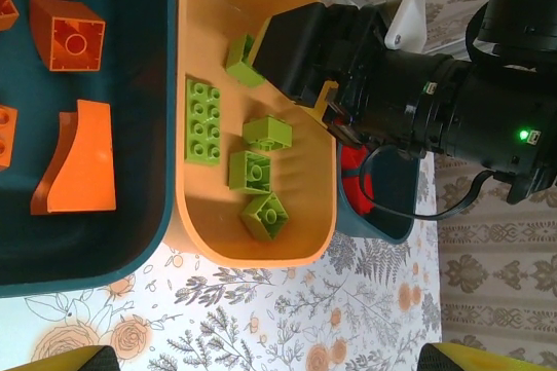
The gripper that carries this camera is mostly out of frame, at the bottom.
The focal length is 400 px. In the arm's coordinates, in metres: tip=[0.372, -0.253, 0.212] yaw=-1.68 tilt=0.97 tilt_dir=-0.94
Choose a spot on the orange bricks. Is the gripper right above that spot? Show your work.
Orange bricks: pixel (77, 158)
Going straight down, the gripper lands at: (16, 312)
Error right in the picture ≈ 0.015 m
Error up in the picture ≈ 0.085 m
Picture right, in the arm's axes = (cos(yaw), sin(yaw)) = (cos(-1.68), sin(-1.68)) = (-0.109, -0.994)
Picture up, in the arm's axes = (-sin(yaw), cos(yaw)) = (0.994, -0.109)
Move = error right × picture right + error up × picture up = 0.015 × (-0.109, -0.994) + 0.085 × (0.994, -0.109) = (0.083, -0.024) m
Goal = tip + move = (0.372, -0.253) + (0.083, -0.024) = (0.455, -0.277) m
Length of the move = √(0.083² + (-0.024)²) = 0.086 m
Lined up (within 0.02 m)? 0.086 ≥ 0.02, so no
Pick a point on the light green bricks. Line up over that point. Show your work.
Light green bricks: pixel (257, 170)
Going straight down, the gripper lands at: (16, 312)
Error right in the picture ≈ 0.169 m
Error up in the picture ≈ 0.108 m
Picture right, in the arm's axes = (cos(yaw), sin(yaw)) = (cos(-1.68), sin(-1.68)) = (-0.109, -0.994)
Picture up, in the arm's axes = (-sin(yaw), cos(yaw)) = (0.994, -0.109)
Move = error right × picture right + error up × picture up = 0.169 × (-0.109, -0.994) + 0.108 × (0.994, -0.109) = (0.089, -0.180) m
Goal = tip + move = (0.372, -0.253) + (0.089, -0.180) = (0.461, -0.433) m
Length of the move = √(0.089² + (-0.180)²) = 0.201 m
Already lined up (within 0.02 m)? 0.201 ≥ 0.02, so no
